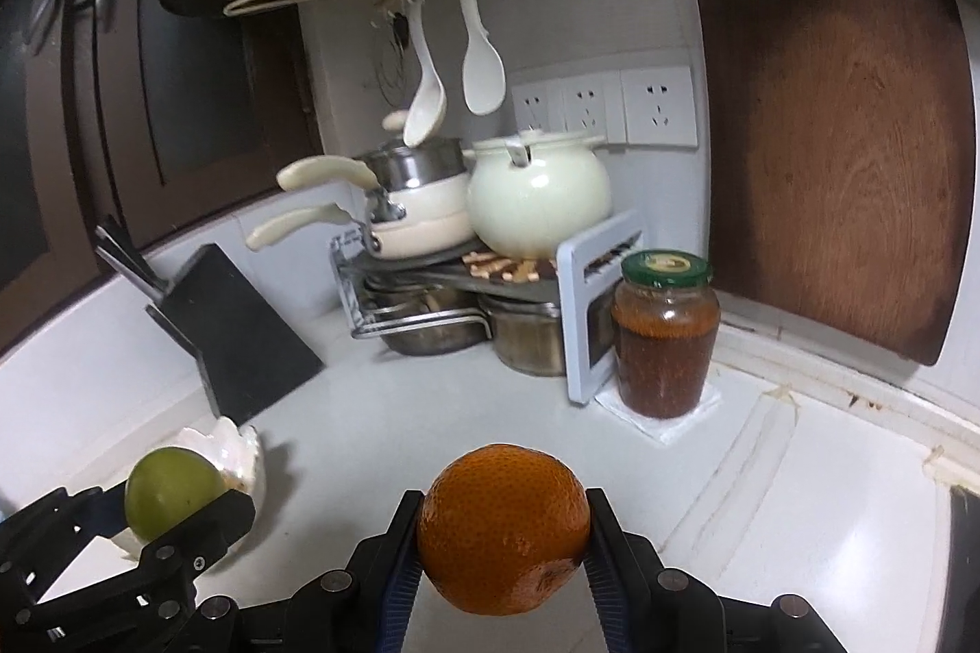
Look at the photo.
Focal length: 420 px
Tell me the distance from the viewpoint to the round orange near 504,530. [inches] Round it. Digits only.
3
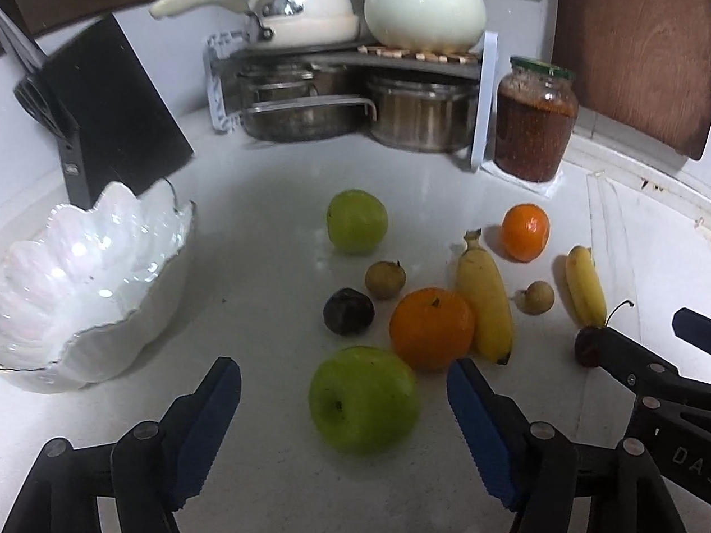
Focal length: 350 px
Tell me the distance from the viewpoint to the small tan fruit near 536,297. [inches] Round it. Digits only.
8
